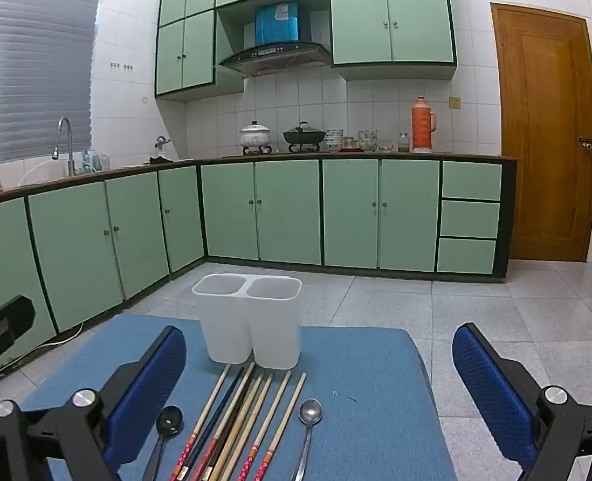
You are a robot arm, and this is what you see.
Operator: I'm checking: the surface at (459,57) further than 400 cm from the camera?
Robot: No
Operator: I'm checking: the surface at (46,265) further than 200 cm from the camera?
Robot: No
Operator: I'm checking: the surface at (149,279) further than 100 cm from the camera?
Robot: Yes
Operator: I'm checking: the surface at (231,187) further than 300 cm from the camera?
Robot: No
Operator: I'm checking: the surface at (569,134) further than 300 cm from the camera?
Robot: No
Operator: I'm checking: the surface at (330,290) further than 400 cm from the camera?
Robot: No
